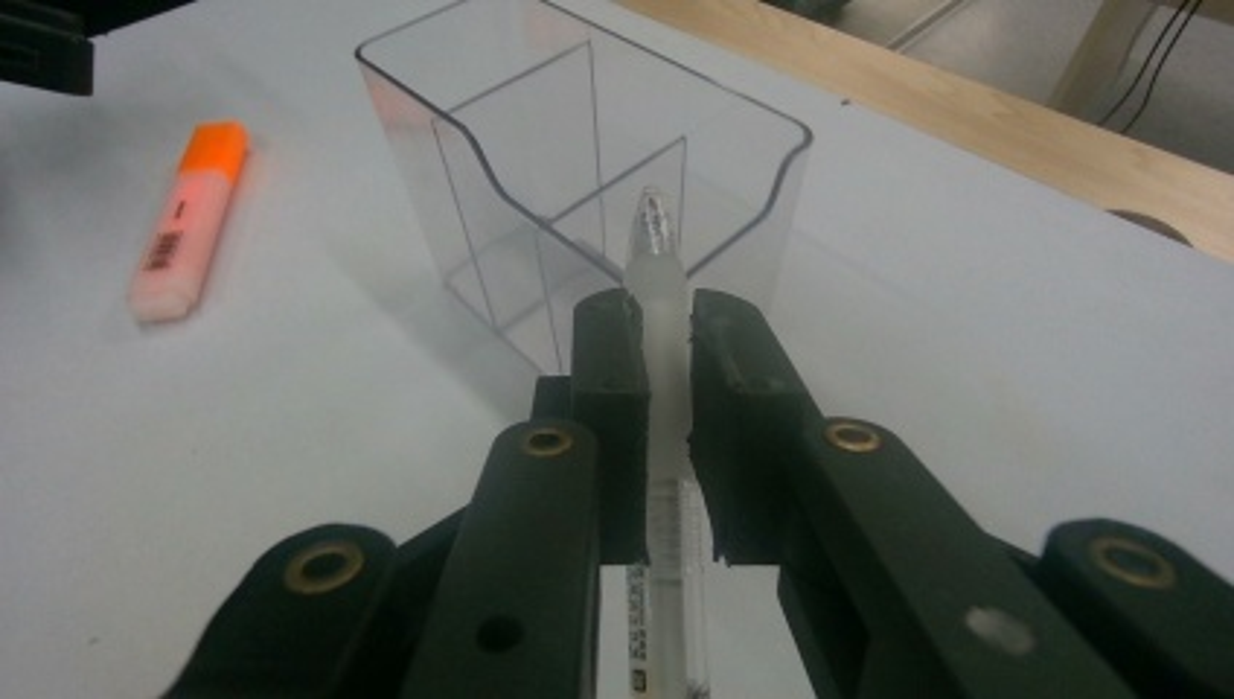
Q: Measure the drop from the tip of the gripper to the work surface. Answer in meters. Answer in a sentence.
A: The fingertips are 0.101 metres off the work surface.
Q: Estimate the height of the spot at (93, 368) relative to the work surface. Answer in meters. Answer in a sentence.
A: The spot at (93, 368) is 0.000 metres above the work surface.
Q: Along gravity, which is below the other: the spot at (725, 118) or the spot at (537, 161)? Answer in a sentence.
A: Of the spot at (725, 118) and the spot at (537, 161), the spot at (537, 161) is lower.
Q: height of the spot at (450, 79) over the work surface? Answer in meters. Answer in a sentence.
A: Relative to the work surface, the height of the spot at (450, 79) is 0.081 metres.
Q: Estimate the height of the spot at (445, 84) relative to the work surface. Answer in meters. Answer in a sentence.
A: Relative to the work surface, the height of the spot at (445, 84) is 0.081 metres.
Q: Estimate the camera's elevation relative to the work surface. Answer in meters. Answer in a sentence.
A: The lens's height over the work surface is 0.195 metres.
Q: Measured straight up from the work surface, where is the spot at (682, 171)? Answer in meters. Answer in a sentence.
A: Measured up from the work surface, the spot at (682, 171) is at 0.070 metres.
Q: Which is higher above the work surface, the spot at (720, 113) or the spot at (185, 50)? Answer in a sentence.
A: Of the spot at (720, 113) and the spot at (185, 50), the spot at (720, 113) is higher.
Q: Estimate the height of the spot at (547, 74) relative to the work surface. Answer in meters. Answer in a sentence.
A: The spot at (547, 74) is 0.083 metres above the work surface.
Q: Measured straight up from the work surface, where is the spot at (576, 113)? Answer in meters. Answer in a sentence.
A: Measured up from the work surface, the spot at (576, 113) is at 0.069 metres.
